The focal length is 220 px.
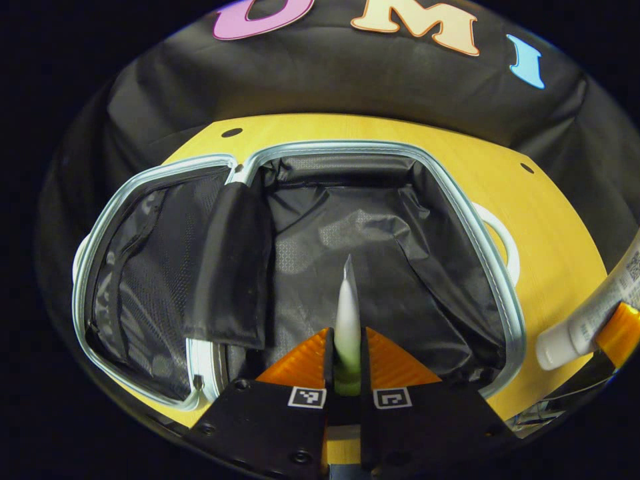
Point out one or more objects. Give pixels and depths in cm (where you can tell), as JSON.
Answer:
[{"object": "thin white tube", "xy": [347, 304]}, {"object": "pale blue suitcase", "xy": [487, 246], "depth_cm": 14.1}]

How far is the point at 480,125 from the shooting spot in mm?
407

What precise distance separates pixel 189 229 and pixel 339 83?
1.633 ft

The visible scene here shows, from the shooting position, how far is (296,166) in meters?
0.25

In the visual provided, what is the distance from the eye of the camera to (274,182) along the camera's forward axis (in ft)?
0.84

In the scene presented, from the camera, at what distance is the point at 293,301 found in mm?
185

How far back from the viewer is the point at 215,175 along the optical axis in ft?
0.79

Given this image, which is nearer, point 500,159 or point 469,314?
point 469,314

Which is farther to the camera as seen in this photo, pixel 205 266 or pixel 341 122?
pixel 341 122

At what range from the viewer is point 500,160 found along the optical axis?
1.259 ft

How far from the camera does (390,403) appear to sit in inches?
1.97

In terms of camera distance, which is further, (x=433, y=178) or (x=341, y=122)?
(x=341, y=122)

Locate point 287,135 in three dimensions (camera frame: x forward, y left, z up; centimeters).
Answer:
(40.4, 7.7, 25.3)

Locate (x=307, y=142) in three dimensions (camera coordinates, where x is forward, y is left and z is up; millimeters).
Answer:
(237, 19, 135)

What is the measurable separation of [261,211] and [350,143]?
140 mm

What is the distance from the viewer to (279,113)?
488mm

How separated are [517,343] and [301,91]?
651 mm

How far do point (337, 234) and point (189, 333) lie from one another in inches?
6.98
